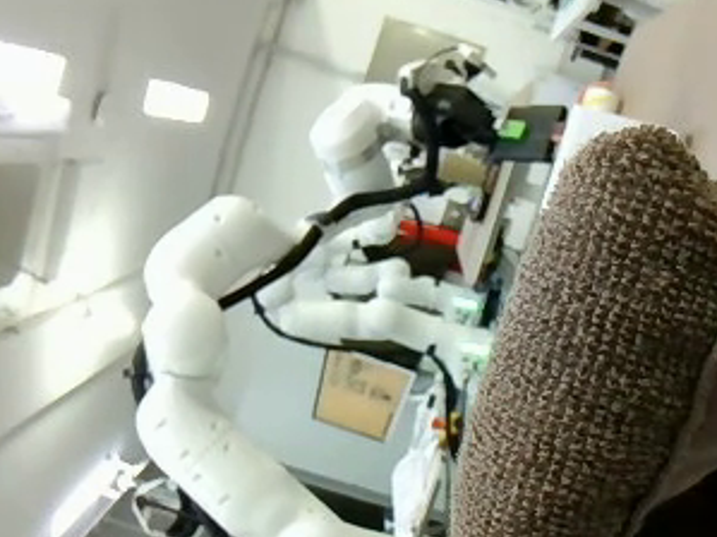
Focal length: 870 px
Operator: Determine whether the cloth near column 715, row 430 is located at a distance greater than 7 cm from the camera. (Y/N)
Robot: Y
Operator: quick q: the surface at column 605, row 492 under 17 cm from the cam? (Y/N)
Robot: Y
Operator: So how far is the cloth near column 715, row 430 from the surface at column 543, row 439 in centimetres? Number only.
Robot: 2
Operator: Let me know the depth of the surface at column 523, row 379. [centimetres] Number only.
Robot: 10
